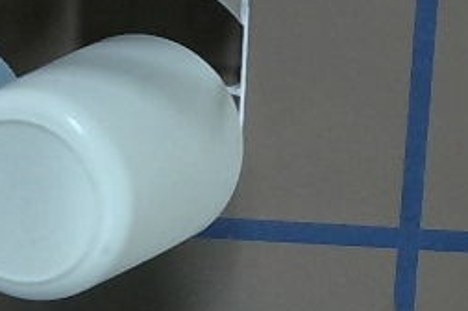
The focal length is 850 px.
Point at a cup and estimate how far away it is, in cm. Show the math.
Location: (76, 173)
Edges: (39, 70), (135, 264)
Apparent size = sqrt((135 - 39)^2 + (264 - 70)^2) = 216 px
True size: about 6.0 cm
Distance from the camera = focal length * true size / apparent size = 850 * 6.0 / 216 = 23.6 cm
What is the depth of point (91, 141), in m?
0.220
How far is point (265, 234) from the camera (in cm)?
38.8
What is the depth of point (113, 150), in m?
0.222
